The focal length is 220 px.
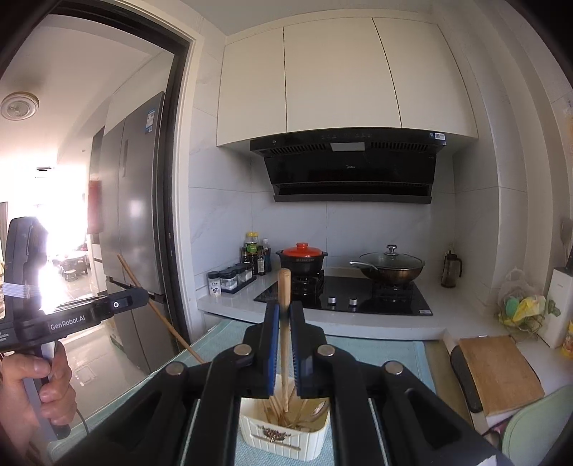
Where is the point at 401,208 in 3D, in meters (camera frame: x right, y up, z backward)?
(0.659, 0.222, -1.080)

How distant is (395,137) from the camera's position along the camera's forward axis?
2.360 feet

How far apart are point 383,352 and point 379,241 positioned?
70.9 cm

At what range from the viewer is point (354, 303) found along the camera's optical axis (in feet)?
2.669

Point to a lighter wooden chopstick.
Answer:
(285, 344)

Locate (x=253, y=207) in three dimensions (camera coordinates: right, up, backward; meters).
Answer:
(-0.187, 0.258, -1.387)

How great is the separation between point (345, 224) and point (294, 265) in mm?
425

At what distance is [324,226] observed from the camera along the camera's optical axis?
125.5cm

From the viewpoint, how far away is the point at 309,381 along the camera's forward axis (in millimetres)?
71

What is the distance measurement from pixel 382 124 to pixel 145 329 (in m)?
1.621

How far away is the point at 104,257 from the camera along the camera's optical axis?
3.971 ft

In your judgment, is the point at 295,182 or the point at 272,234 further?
the point at 272,234

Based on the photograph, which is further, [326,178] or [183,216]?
[326,178]

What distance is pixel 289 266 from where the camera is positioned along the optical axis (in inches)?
39.90

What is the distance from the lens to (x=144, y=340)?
44.36 inches

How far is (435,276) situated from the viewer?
3.433 ft

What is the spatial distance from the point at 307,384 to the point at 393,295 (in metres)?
0.913

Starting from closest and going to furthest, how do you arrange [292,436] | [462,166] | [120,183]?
[292,436] → [462,166] → [120,183]
